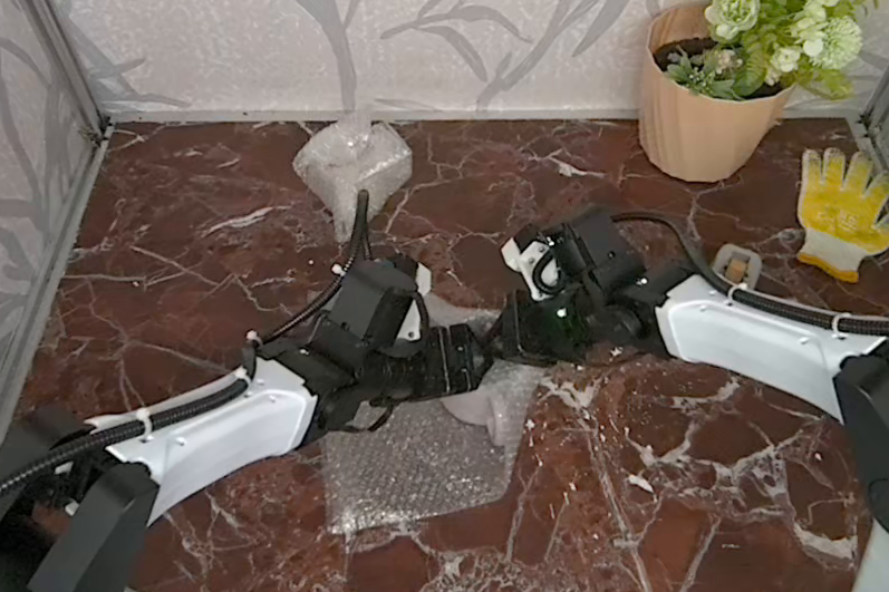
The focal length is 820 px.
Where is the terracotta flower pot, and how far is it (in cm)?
(675, 117), 105.1 cm
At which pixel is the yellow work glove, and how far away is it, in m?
(839, 213), 1.114 m
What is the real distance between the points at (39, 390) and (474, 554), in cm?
53.4
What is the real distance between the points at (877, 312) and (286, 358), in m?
0.756
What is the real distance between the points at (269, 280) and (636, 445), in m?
0.488
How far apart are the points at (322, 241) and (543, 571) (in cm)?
48.9
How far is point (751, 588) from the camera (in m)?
0.825
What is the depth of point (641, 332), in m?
0.688
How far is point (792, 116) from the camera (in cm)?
127.9
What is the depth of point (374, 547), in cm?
84.3
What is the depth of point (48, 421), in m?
0.475
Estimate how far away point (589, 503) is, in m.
0.874
